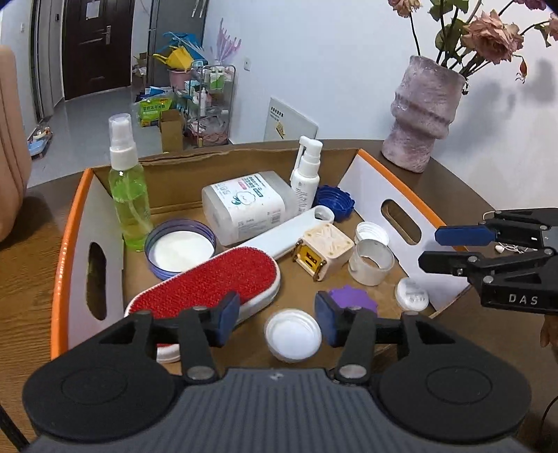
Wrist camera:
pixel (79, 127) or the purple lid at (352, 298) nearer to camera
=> The purple lid at (352, 298)
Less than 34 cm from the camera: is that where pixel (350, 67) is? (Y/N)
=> N
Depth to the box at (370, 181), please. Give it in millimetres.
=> 314 mm
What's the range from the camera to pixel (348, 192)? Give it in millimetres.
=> 344 mm
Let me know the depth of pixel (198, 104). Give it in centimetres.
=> 169.5 cm
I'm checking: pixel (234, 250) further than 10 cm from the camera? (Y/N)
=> Y
